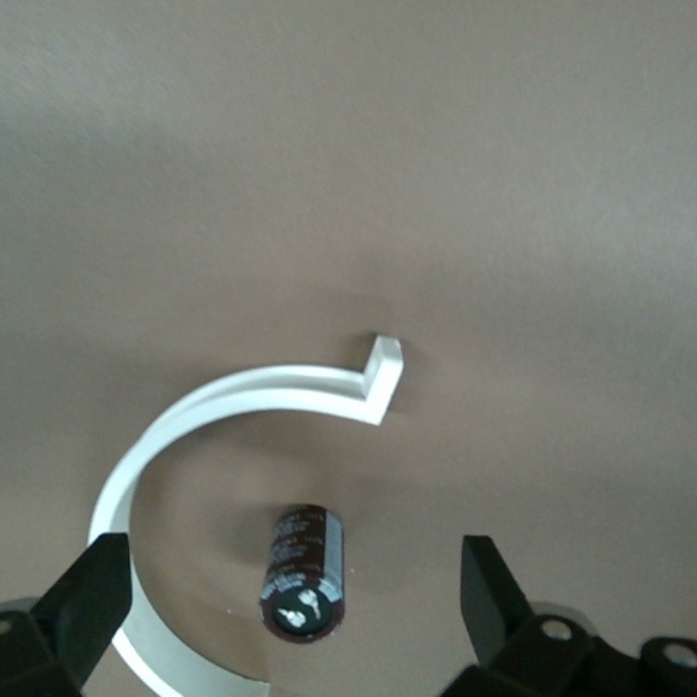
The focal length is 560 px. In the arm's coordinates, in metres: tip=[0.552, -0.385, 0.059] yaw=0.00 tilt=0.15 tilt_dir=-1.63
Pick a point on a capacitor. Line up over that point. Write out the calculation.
Capacitor: at (302, 601)
Spot straight below the gripper: (306, 470)
Gap right in the image ≈ 0.000 m
Gap up in the image ≈ -0.027 m
Image right, in the arm's axes = (cos(yaw), sin(yaw)) = (cos(0.00), sin(0.00)) = (1.000, 0.000)
Image up, in the arm's axes = (-sin(yaw), cos(yaw)) = (0.000, 1.000)
Move = gap right * image right + gap up * image up = 0.000 * (1.000, 0.000) + (-0.027) * (0.000, 1.000) = (0.000, -0.027) m
New position = tip + move = (0.552, -0.385) + (0.000, -0.027) = (0.552, -0.412) m
Distance to move = sqrt(0.000^2 + (-0.027)^2) = 0.027 m
Lined up to begin with (within 0.02 m)? 0.027 >= 0.02, so no
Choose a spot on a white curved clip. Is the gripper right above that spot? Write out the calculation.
White curved clip: at (167, 664)
Spot straight below the gripper: (306, 470)
Gap right in the image ≈ -0.061 m
Gap up in the image ≈ -0.082 m
Image right, in the arm's axes = (cos(yaw), sin(yaw)) = (cos(0.00), sin(0.00)) = (1.000, 0.000)
Image up, in the arm's axes = (-sin(yaw), cos(yaw)) = (0.000, 1.000)
Move = gap right * image right + gap up * image up = -0.061 * (1.000, 0.000) + (-0.082) * (0.000, 1.000) = (-0.061, -0.082) m
New position = tip + move = (0.552, -0.385) + (-0.061, -0.082) = (0.491, -0.467) m
Distance to move = sqrt((-0.061)^2 + (-0.082)^2) = 0.102 m
Lined up (within 0.02 m)? 0.102 >= 0.02, so no
